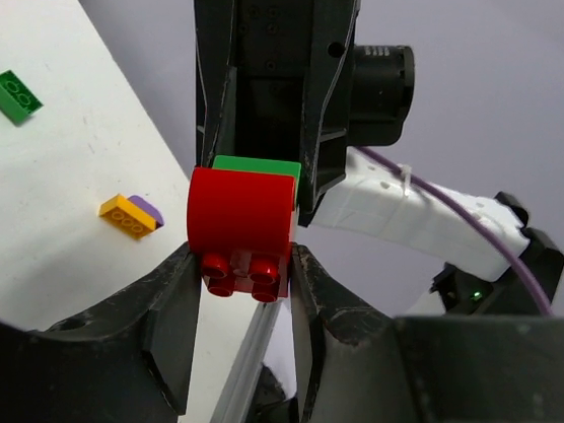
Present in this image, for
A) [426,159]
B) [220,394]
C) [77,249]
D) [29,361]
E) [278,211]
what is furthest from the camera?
[426,159]

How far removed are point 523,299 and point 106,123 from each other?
0.55 meters

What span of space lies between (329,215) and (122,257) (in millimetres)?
278

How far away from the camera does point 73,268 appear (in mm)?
405

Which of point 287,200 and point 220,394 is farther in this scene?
point 220,394

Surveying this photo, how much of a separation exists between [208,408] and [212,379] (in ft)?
0.13

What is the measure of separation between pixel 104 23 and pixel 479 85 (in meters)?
0.65

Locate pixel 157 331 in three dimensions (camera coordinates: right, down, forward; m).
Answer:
(-0.026, 0.025, 0.081)

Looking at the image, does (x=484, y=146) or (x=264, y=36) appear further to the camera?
(x=484, y=146)

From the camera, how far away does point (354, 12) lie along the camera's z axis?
0.18 meters

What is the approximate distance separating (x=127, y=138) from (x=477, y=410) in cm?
62.3

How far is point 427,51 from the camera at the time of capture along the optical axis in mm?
630

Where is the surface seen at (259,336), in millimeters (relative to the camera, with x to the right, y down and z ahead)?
(-40, 217, 694)

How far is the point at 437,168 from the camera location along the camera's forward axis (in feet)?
2.24

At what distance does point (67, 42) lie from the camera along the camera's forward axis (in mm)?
554

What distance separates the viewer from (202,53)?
179 millimetres

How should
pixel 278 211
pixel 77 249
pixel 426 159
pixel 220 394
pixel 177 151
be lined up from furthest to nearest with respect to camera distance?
pixel 177 151 → pixel 426 159 → pixel 220 394 → pixel 77 249 → pixel 278 211

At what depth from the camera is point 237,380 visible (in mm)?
581

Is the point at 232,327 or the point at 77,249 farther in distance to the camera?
the point at 232,327

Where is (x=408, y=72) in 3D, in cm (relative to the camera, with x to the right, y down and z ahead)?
(8.5, -9.3, 27.0)

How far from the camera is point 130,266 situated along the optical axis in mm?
483

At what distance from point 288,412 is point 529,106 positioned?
58.4 cm

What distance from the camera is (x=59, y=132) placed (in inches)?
18.40
